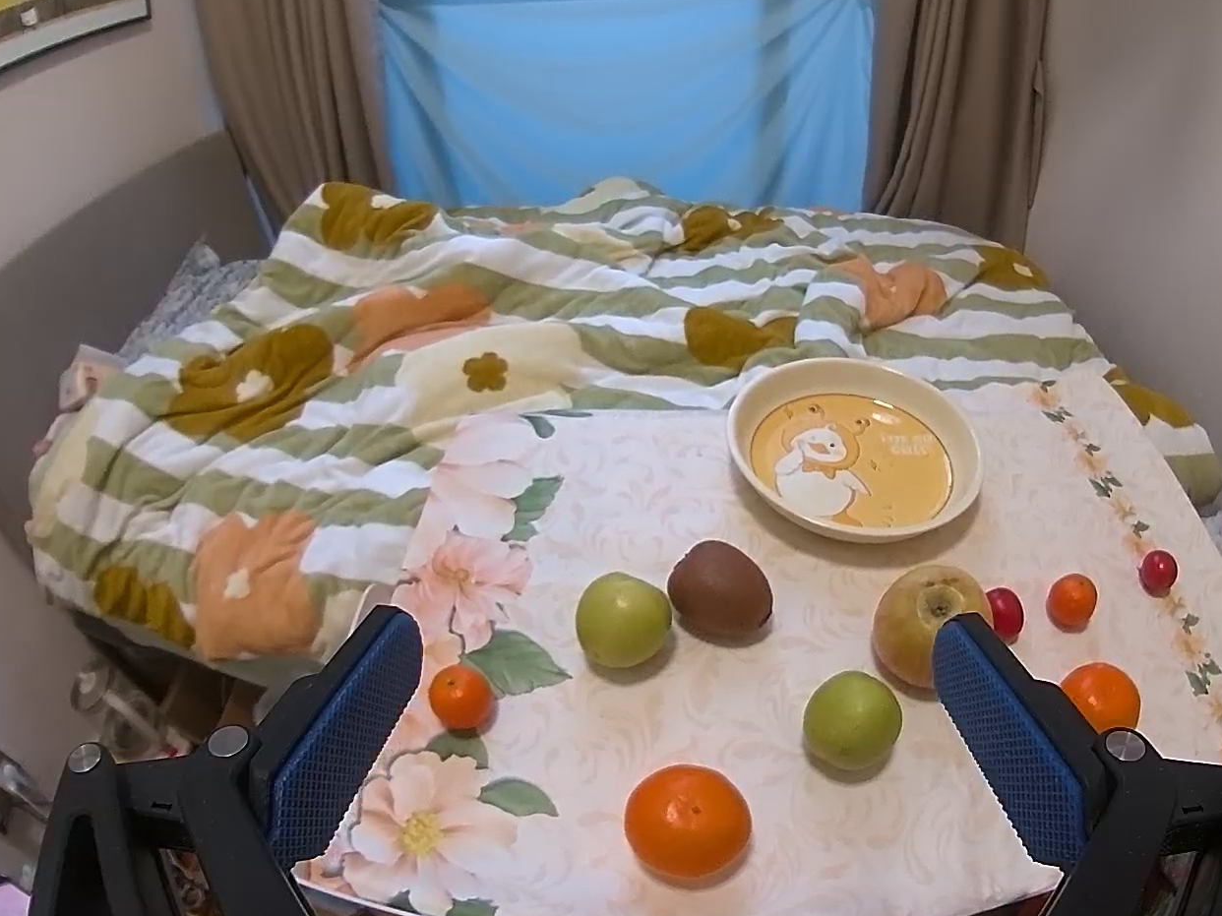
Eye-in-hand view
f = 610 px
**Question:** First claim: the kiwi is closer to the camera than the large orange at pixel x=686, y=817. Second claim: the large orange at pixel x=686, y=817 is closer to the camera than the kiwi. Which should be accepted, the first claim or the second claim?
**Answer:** the second claim

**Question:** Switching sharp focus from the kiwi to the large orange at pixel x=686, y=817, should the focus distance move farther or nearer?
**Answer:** nearer

